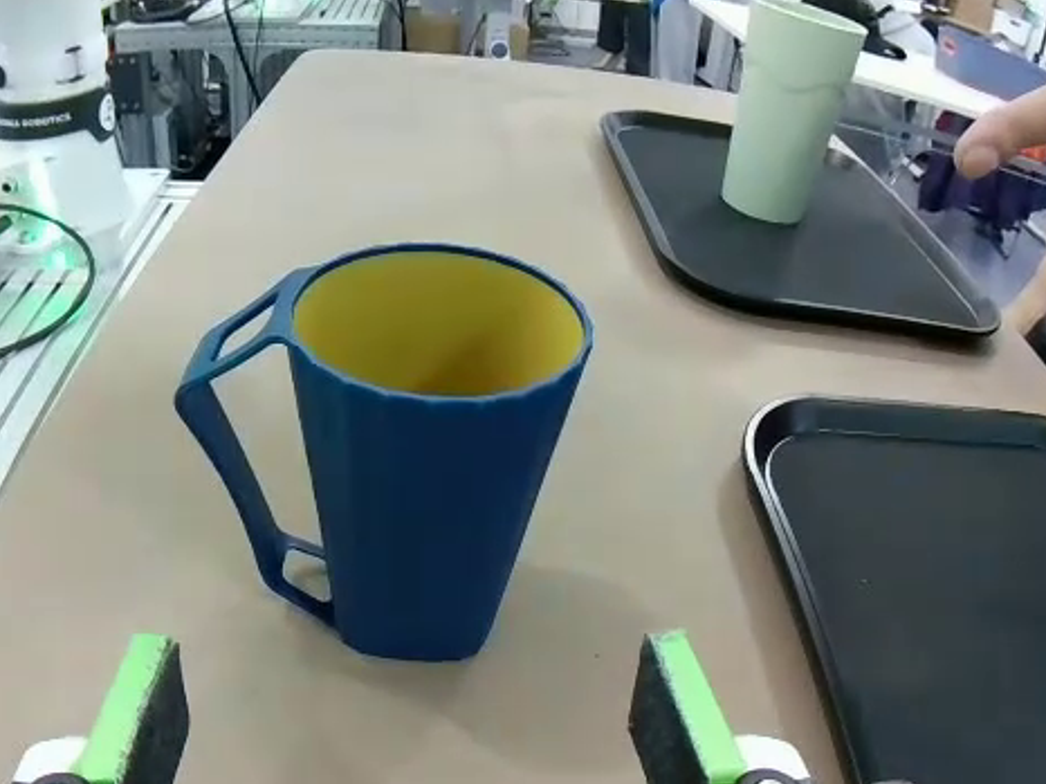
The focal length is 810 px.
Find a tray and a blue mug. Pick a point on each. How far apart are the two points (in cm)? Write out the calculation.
Tray: pixel (959, 547), depth ≈ 31.0 cm
Blue mug: pixel (436, 356), depth ≈ 25.2 cm
Offset across the image ≈ 25.1 cm
Depth offset = 31.0 - 25.2 = 5.8 cm
Distance = √(offset across the image² + depth offset²) = √(25.1² + 5.8²) = 25.8 cm
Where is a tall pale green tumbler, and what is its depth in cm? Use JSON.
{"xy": [800, 52], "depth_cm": 47.1}
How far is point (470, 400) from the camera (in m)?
0.18
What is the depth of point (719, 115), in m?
0.78
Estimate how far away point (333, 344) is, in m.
0.23
